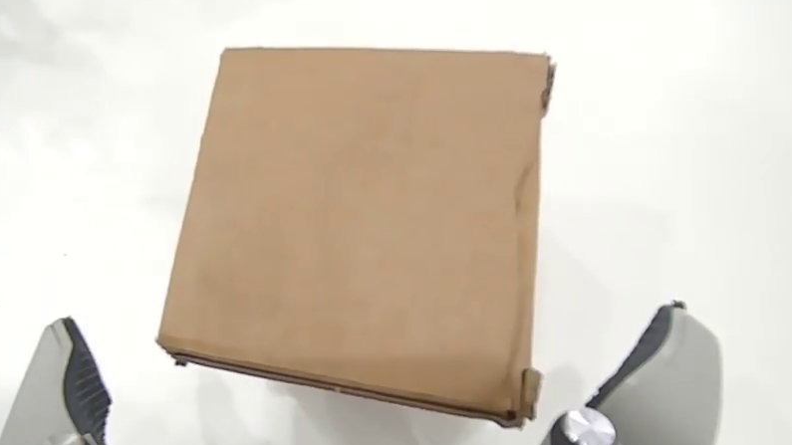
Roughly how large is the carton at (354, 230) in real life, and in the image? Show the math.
Actual size ≈ 8.1 cm
Endpoints: (182, 223), (537, 239)
Size in pixels = √((537 − 182)² + (239 − 223)²) = 355 px
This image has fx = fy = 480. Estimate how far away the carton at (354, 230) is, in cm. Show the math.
Depth = focal length × actual size ÷ size in pixels = 480 × 8.1 ÷ 355 = 11.0 cm
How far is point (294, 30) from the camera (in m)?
0.22
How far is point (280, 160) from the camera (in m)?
0.11
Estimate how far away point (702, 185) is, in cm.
17.3
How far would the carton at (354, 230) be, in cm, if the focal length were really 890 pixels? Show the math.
Depth = focal length × actual size ÷ size in pixels = 890 × 8.1 ÷ 355 = 20.3 cm
